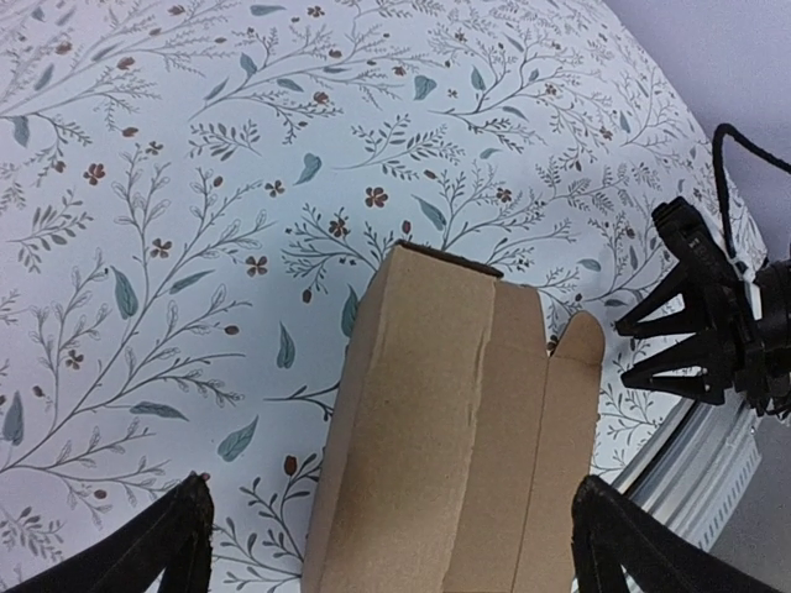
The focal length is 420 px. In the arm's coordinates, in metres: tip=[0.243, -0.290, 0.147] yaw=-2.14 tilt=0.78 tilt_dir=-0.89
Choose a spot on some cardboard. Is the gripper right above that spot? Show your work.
Cardboard: pixel (460, 450)
Spot straight below the gripper: (348, 476)
Offset right in the picture ≈ 0.045 m
Offset up in the picture ≈ 0.008 m
Picture right, in the arm's axes = (cos(yaw), sin(yaw)) = (cos(-2.14), sin(-2.14)) = (-0.539, -0.842)
Picture up, in the arm's axes = (-sin(yaw), cos(yaw)) = (0.842, -0.539)
Move = offset right × picture right + offset up × picture up = 0.045 × (-0.539, -0.842) + 0.008 × (0.842, -0.539) = (-0.018, -0.042) m
Target = tip + move = (0.243, -0.290) + (-0.018, -0.042) = (0.225, -0.332) m
Distance to move = √((-0.018)² + (-0.042)²) = 0.046 m
Lined up (within 0.02 m)? 0.046 ≥ 0.02, so no
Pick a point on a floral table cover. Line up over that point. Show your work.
Floral table cover: pixel (218, 163)
Spot straight below the gripper: (348, 476)
Offset right in the picture ≈ -0.077 m
Offset up in the picture ≈ 0.178 m
Picture right, in the arm's axes = (cos(yaw), sin(yaw)) = (cos(-2.14), sin(-2.14)) = (-0.539, -0.842)
Picture up, in the arm's axes = (-sin(yaw), cos(yaw)) = (0.842, -0.539)
Move = offset right × picture right + offset up × picture up = -0.077 × (-0.539, -0.842) + 0.178 × (0.842, -0.539) = (0.191, -0.031) m
Target = tip + move = (0.243, -0.290) + (0.191, -0.031) = (0.434, -0.321) m
Distance to move = √(0.191² + (-0.031)²) = 0.193 m
Lined up already (within 0.02 m)? 0.193 ≥ 0.02, so no
